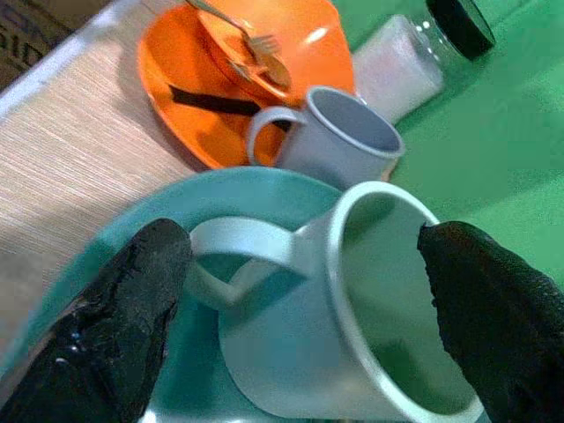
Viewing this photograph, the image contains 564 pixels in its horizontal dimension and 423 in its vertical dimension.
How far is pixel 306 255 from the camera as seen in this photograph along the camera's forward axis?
0.389 ft

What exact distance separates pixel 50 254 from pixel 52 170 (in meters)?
0.045

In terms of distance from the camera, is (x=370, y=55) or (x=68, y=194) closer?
(x=68, y=194)

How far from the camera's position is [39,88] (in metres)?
0.195

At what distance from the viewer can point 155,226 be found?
0.303 ft

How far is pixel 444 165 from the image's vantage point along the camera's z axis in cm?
32.5

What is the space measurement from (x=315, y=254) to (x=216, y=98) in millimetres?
197

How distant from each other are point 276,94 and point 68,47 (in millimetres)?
144

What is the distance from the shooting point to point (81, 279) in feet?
0.361

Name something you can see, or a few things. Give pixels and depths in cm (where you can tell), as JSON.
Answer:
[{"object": "pale green mug", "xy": [352, 300]}, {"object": "fork", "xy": [230, 21], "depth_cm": 30.4}]

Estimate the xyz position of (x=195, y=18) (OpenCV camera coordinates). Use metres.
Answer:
(-0.070, -0.153, 0.285)

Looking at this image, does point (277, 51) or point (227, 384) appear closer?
point (227, 384)

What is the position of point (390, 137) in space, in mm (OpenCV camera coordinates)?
(74, -48, 243)

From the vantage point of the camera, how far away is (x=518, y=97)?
11.93 inches

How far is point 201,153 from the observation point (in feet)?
0.768

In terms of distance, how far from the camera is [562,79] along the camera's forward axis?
28.0cm

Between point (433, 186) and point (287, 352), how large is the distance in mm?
248

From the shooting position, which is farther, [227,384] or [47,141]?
[47,141]
